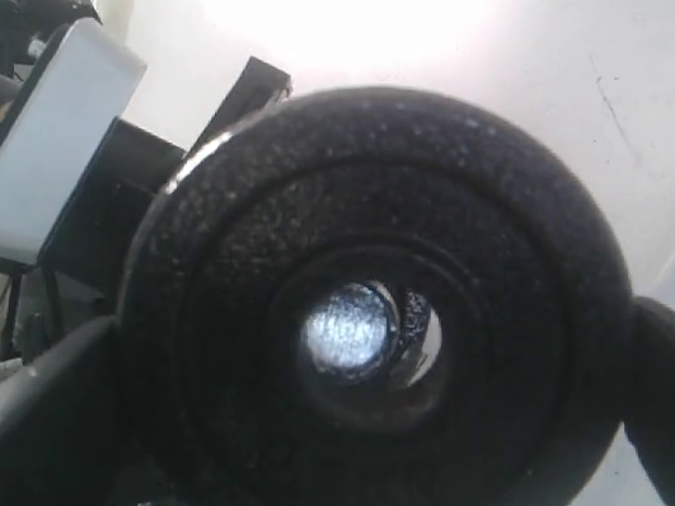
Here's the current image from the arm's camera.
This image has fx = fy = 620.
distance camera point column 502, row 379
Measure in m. I'd estimate 0.096 m.
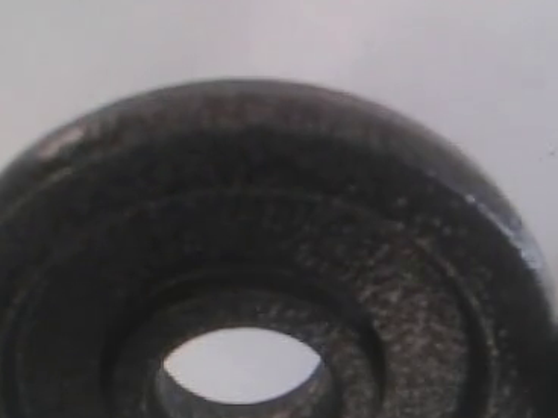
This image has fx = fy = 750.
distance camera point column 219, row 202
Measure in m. I'd estimate 0.088 m.
